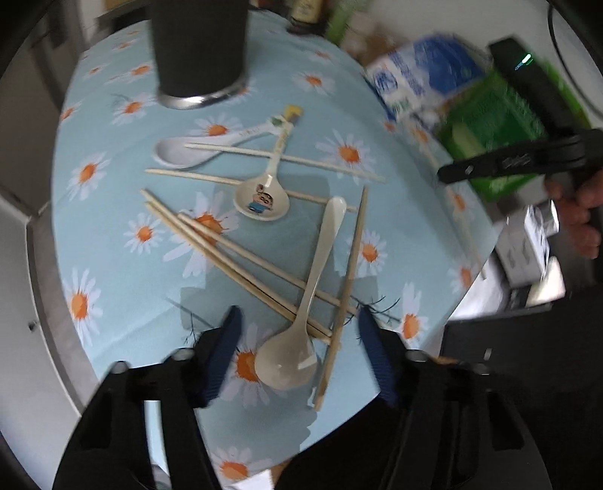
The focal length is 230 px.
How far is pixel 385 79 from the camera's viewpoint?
0.804ft

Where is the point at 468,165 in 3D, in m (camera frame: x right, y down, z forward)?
(0.143, -0.075, 0.154)

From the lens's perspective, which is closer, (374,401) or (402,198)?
(374,401)

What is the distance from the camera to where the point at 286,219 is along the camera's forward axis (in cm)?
18.3

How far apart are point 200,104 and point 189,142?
0.068m

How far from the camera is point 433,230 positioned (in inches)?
8.57

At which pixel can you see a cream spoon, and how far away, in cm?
(302,335), 15.0 cm

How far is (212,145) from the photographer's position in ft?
0.586

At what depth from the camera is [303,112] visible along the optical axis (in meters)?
0.224

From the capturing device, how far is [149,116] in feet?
0.599

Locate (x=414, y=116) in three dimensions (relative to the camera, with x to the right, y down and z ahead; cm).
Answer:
(16.6, -20.3, 27.5)

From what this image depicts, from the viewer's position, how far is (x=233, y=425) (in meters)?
0.130

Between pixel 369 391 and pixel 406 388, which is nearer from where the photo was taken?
pixel 406 388

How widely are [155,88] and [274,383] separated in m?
0.349

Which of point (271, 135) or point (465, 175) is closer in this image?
point (465, 175)

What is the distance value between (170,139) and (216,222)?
8.6 centimetres

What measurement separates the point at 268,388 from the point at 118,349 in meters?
0.120

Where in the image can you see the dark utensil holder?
(200, 49)

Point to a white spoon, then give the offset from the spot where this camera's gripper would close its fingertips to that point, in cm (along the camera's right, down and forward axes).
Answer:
(180,152), offset (-10.5, -12.0, 3.6)

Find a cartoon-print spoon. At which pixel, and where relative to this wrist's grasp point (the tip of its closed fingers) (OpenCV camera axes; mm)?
[264, 196], offset (-30, -78, 47)

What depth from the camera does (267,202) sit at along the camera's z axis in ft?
0.577
